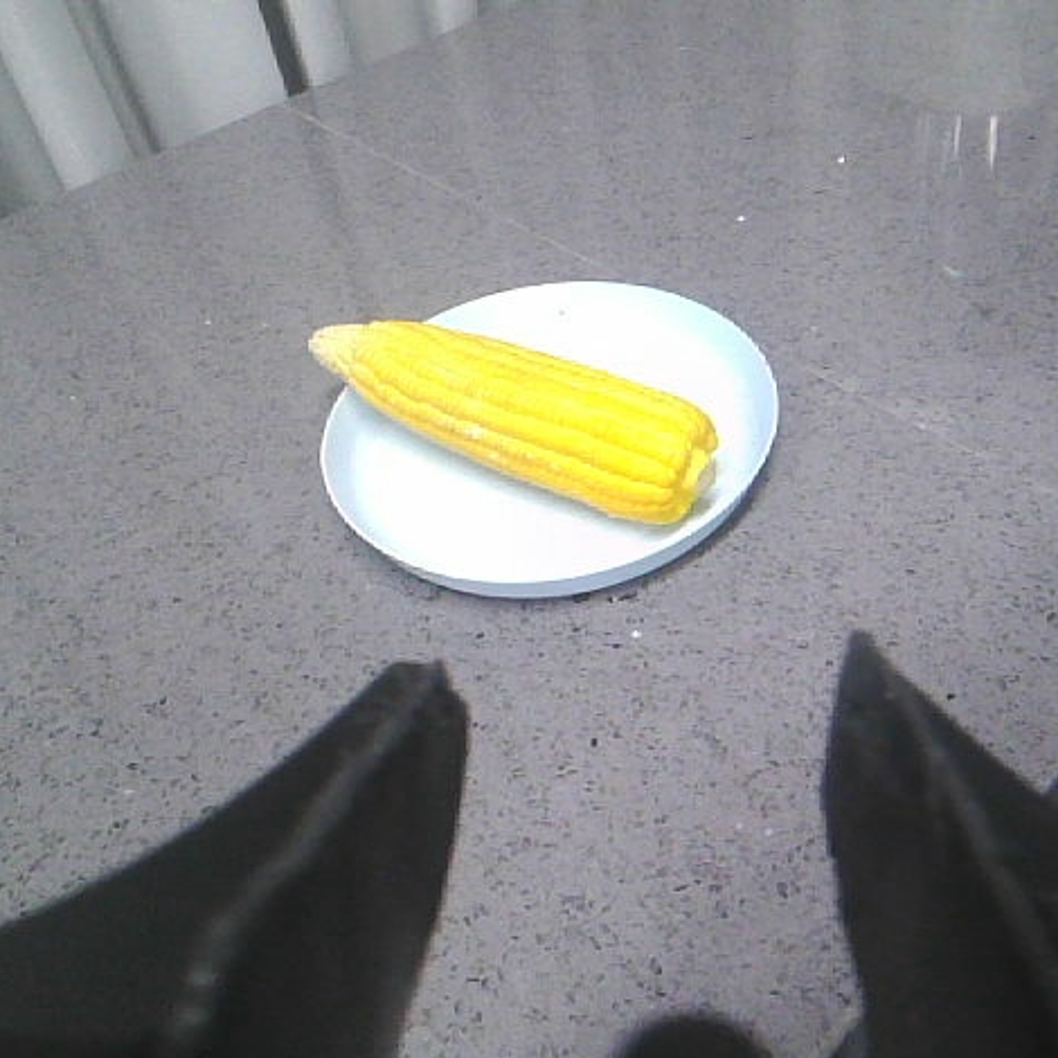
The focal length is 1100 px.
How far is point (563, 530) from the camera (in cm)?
41.6
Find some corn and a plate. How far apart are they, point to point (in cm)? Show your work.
Corn: at (523, 417), depth ≈ 40.6 cm
Plate: at (431, 507), depth ≈ 43.1 cm
Offset across the image ≈ 5.1 cm
Depth offset = 43.1 − 40.6 = 2.5 cm
Total distance = √(offset across the image² + depth offset²) = √(5.1² + 2.5²) = 5.7 cm
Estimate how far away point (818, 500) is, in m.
0.423
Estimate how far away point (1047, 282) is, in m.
0.512
